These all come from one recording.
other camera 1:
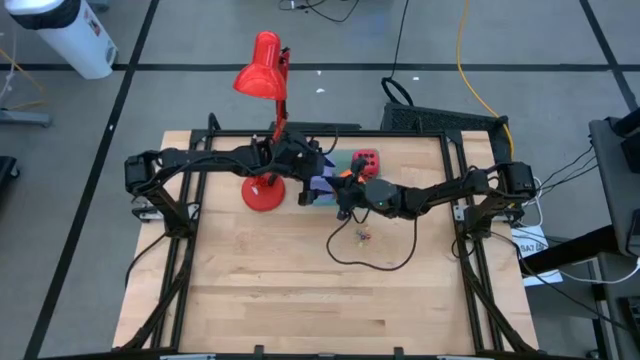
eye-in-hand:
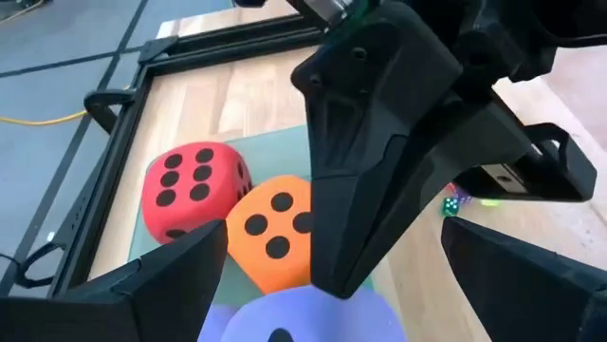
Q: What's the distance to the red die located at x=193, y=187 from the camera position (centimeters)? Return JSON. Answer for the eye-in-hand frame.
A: {"answer_cm": 23.0}
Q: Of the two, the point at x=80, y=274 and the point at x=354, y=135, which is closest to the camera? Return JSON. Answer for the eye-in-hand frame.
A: {"answer": "point at x=354, y=135"}
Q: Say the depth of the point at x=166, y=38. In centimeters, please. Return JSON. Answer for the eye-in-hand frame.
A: {"answer_cm": 48.9}
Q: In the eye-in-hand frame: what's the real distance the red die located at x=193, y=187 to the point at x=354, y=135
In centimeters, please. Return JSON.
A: {"answer_cm": 16.9}
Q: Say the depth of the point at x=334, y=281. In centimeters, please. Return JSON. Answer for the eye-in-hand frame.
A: {"answer_cm": 8.6}
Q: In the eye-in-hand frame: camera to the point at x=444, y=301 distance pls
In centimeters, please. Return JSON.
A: {"answer_cm": 24.0}
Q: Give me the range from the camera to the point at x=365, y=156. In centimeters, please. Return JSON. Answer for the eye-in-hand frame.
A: {"answer_cm": 8.5}
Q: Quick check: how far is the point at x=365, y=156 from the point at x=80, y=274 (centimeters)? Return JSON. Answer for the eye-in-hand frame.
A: {"answer_cm": 32.2}
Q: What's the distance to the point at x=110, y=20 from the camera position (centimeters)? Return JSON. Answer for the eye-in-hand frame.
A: {"answer_cm": 240.2}
